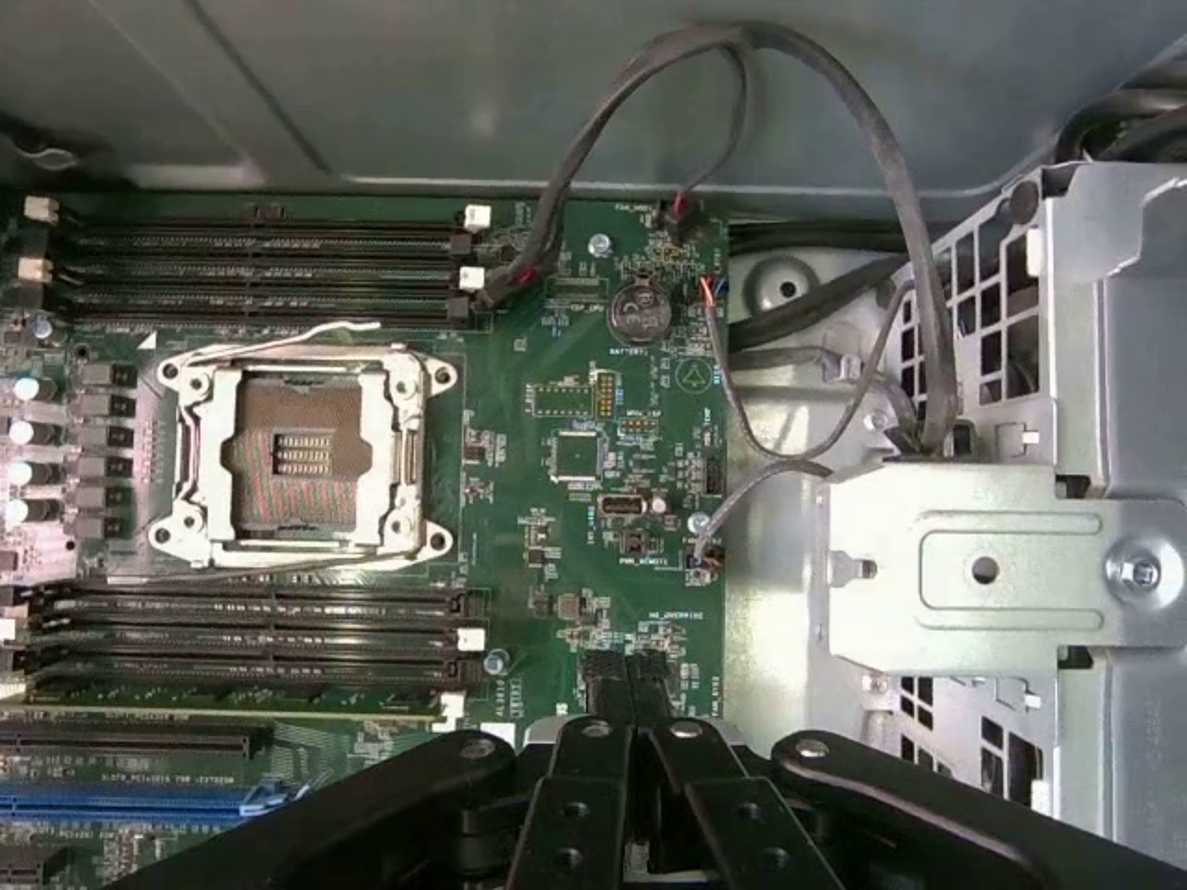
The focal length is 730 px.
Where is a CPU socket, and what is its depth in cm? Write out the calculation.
Pixel: (299, 431)
Edges: (178, 442), (421, 450)
Span in pixels = sqrt((421 - 178)^2 + (450 - 442)^2) = 243 px
Actual span: about 8.3 cm
Distance = focal length * actual span / span in pixels = 730 * 8.3 / 243 = 24.9 cm
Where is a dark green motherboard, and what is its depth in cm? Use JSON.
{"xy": [188, 694], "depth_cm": 24.1}
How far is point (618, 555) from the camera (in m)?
0.247
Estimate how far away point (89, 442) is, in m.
0.243
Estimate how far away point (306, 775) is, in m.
0.242
